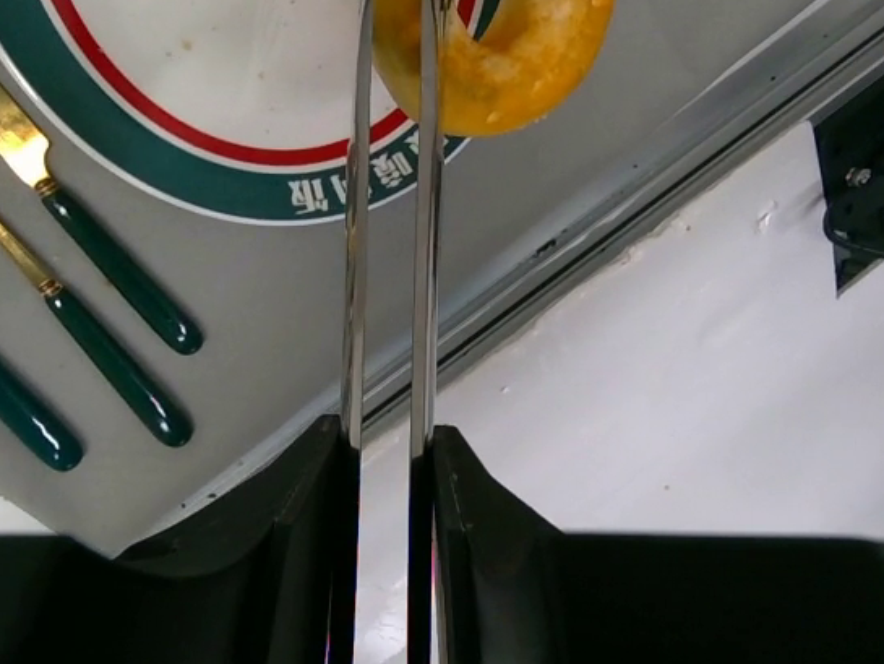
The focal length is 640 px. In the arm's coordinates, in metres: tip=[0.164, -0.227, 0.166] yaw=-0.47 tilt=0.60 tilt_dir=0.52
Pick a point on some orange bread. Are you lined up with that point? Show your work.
Orange bread: pixel (534, 49)
Spot straight below the gripper: (281, 280)
Gap right in the picture: about 0.068 m
Gap up in the picture: about 0.086 m
Picture right, in the arm's axes = (cos(yaw), sin(yaw)) = (cos(-0.47), sin(-0.47)) = (0.892, -0.453)
Picture up, in the arm's axes = (-sin(yaw), cos(yaw)) = (0.453, 0.892)
Move = gap right * picture right + gap up * picture up = 0.068 * (0.892, -0.453) + 0.086 * (0.453, 0.892) = (0.100, 0.046) m
Target = tip + move = (0.164, -0.227) + (0.100, 0.046) = (0.264, -0.181) m
Distance to move = sqrt(0.100^2 + 0.046^2) = 0.110 m
Lined up (within 0.02 m)? 0.110 >= 0.02, so no
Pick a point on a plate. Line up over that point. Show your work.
Plate: pixel (219, 64)
Spot straight below the gripper: (281, 280)
Gap right in the picture: about -0.017 m
Gap up in the picture: about 0.084 m
Picture right, in the arm's axes = (cos(yaw), sin(yaw)) = (cos(-0.47), sin(-0.47)) = (0.892, -0.453)
Picture up, in the arm's axes = (-sin(yaw), cos(yaw)) = (0.453, 0.892)
Move = gap right * picture right + gap up * picture up = -0.017 * (0.892, -0.453) + 0.084 * (0.453, 0.892) = (0.023, 0.083) m
Target = tip + move = (0.164, -0.227) + (0.023, 0.083) = (0.187, -0.144) m
Distance to move = sqrt(0.023^2 + 0.083^2) = 0.086 m
Lined up to begin with (within 0.02 m)? 0.086 >= 0.02, so no
